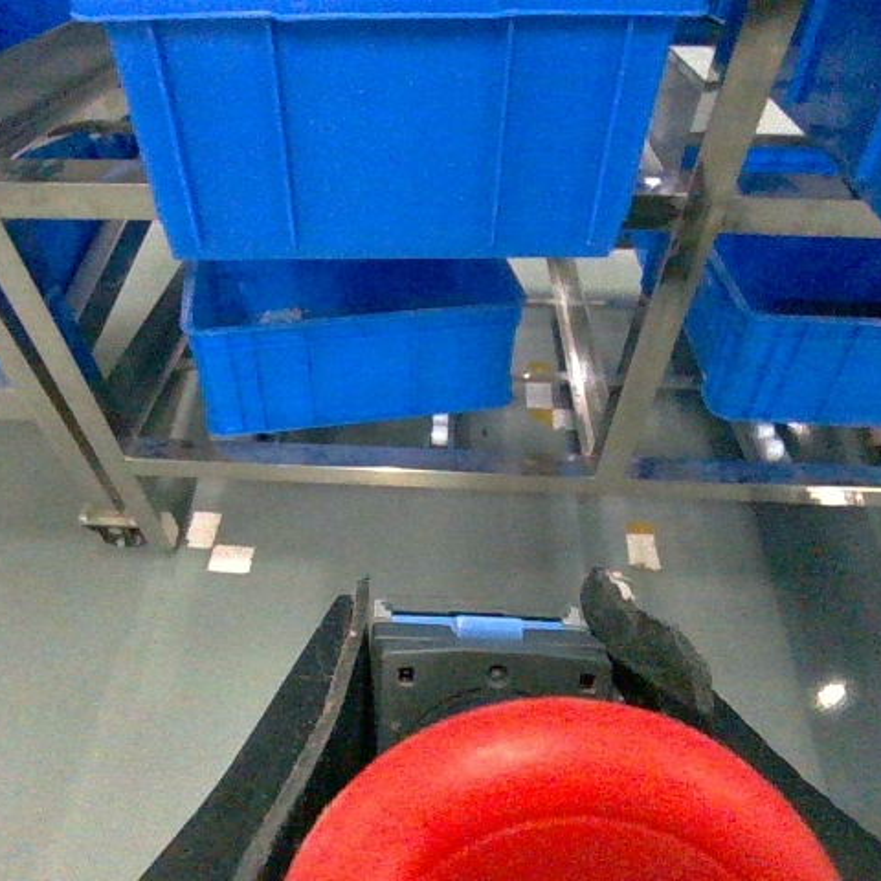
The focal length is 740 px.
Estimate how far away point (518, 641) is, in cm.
8.6
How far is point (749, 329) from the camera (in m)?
0.922
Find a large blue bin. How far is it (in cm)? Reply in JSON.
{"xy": [338, 127], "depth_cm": 46.1}
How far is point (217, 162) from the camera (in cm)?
47.9
